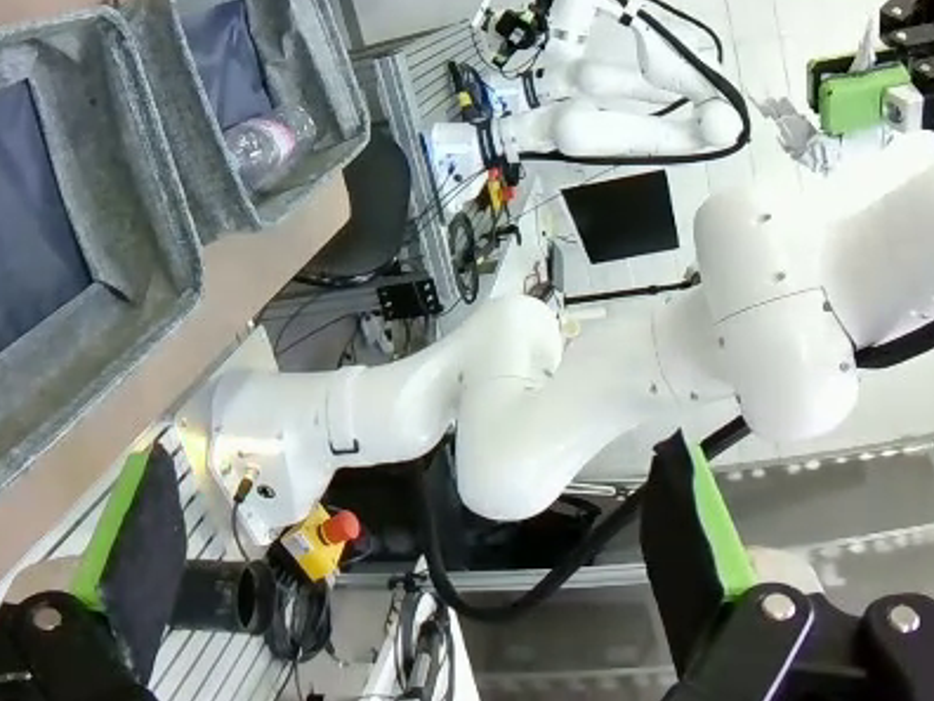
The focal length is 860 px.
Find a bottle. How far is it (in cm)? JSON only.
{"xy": [265, 145], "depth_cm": 79.0}
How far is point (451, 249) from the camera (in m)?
2.100
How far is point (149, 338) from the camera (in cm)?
55.9
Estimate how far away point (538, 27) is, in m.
1.740
